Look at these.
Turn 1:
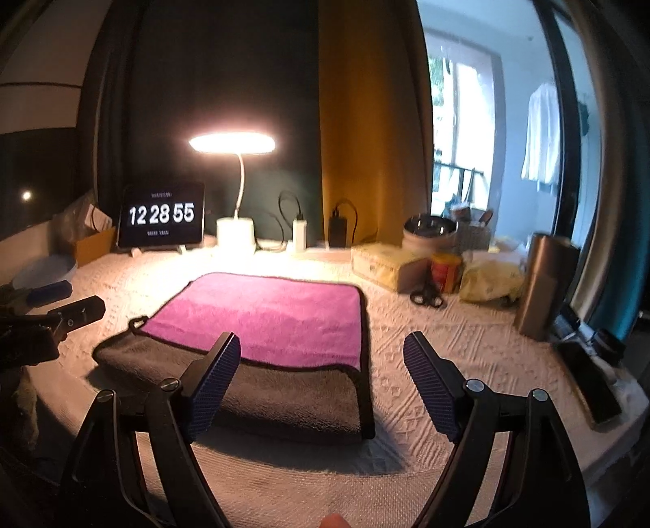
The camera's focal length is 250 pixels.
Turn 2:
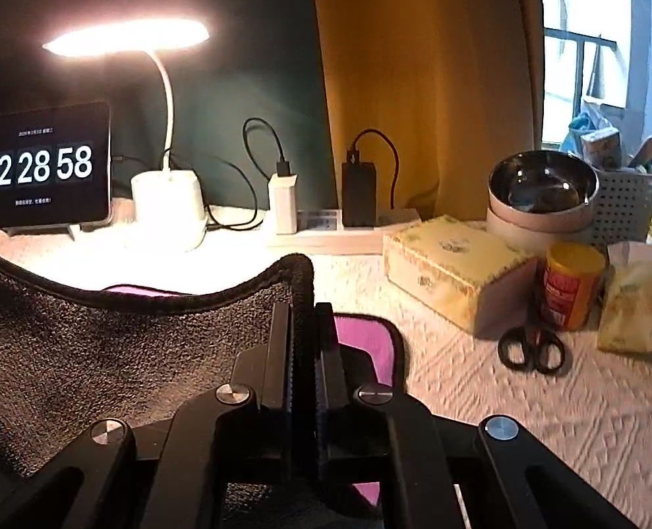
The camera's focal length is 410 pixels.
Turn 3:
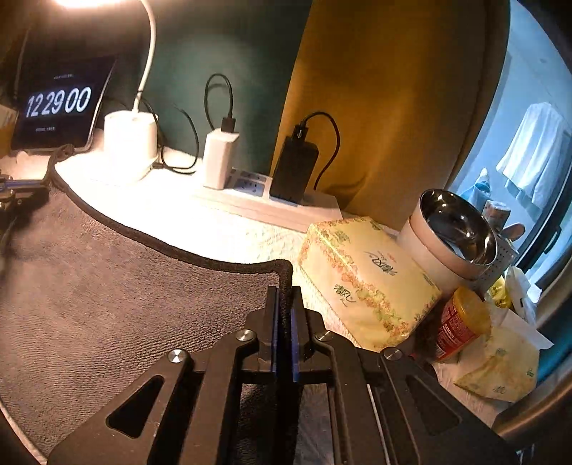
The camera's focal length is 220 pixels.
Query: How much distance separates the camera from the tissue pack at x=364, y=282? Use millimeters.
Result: 150
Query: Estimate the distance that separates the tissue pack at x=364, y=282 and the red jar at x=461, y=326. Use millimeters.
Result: 112
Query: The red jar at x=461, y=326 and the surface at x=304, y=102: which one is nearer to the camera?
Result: red jar at x=461, y=326
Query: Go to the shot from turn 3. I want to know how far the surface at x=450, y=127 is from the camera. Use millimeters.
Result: 194
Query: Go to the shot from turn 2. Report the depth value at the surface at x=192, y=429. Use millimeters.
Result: 70
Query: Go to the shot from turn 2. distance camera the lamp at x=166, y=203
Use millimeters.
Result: 471
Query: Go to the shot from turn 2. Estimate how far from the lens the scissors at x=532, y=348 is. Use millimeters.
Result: 301
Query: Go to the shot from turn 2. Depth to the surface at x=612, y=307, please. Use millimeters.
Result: 272
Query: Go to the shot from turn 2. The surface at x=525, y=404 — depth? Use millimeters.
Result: 255
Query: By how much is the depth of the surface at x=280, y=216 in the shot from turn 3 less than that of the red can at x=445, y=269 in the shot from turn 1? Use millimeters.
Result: 156
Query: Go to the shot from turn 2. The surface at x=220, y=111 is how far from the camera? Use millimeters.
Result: 466
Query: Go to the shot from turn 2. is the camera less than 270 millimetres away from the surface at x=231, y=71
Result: No
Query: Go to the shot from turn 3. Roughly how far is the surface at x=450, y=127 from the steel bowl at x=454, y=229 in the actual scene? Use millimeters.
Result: 129
